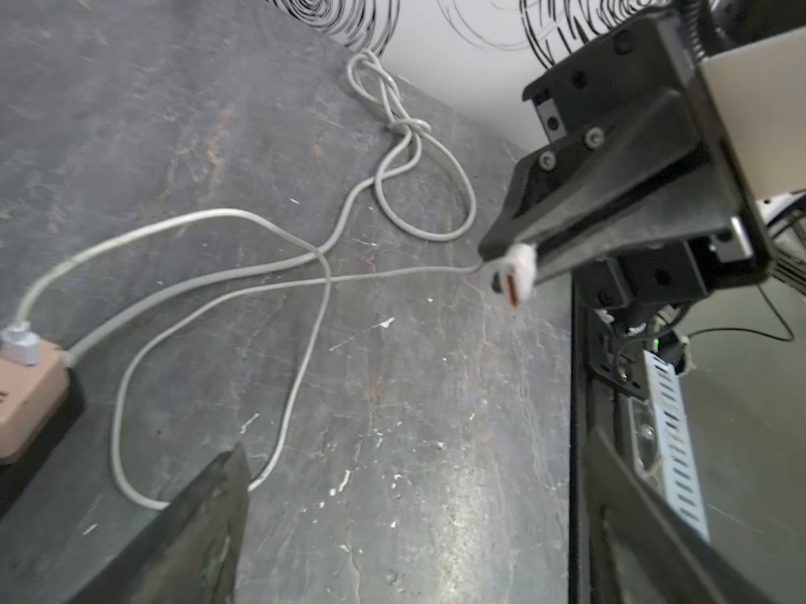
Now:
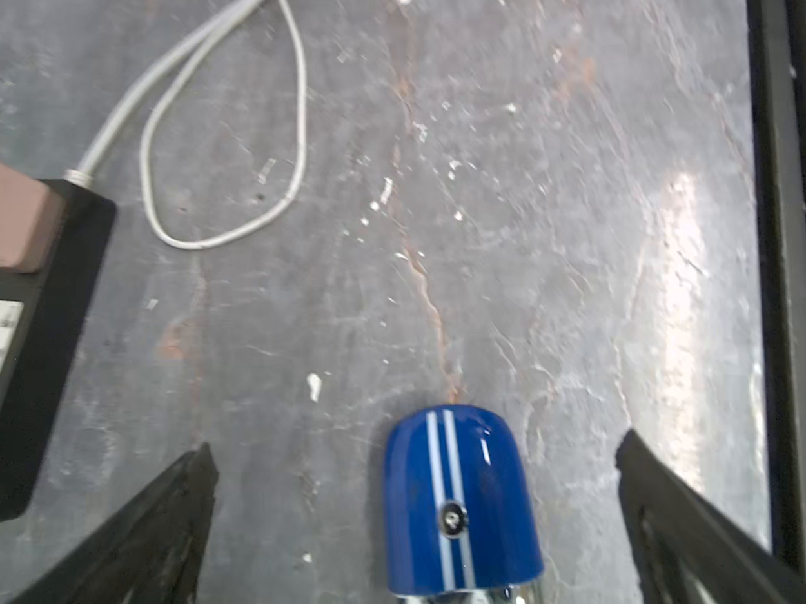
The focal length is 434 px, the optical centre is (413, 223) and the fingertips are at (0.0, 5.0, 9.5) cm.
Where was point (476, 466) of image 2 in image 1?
out of view
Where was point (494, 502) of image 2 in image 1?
out of view
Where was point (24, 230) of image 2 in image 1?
[35, 421]
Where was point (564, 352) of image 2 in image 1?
out of view
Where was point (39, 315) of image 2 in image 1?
out of view
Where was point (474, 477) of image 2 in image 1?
out of view
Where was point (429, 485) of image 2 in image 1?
out of view
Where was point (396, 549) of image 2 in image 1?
out of view
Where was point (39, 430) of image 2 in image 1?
out of view
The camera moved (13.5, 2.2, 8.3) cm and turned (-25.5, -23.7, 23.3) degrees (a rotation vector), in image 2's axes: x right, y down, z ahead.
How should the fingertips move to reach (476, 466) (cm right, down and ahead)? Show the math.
Same point in image 1: out of view, so can't triangulate
Depth: about 15.7 cm
Right of the camera: about 2.3 cm
Down from the camera: about 8.2 cm
Offset = (right, down, depth) - fingertips = (2.3, 8.2, 15.7) - (0.0, 5.0, 9.5) = (2.3, 3.2, 6.2) cm
Is that point where the fingertips would close? no
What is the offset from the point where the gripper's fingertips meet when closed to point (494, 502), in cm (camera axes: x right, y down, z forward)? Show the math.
Same point in image 1: out of view, so can't triangulate
Depth: about 15.3 cm
Right of the camera: about 2.9 cm
Down from the camera: about 9.2 cm
Offset = (right, down, depth) - fingertips = (2.9, 9.2, 15.3) - (0.0, 5.0, 9.5) = (2.9, 4.2, 5.8) cm
Is that point where the fingertips would close? no
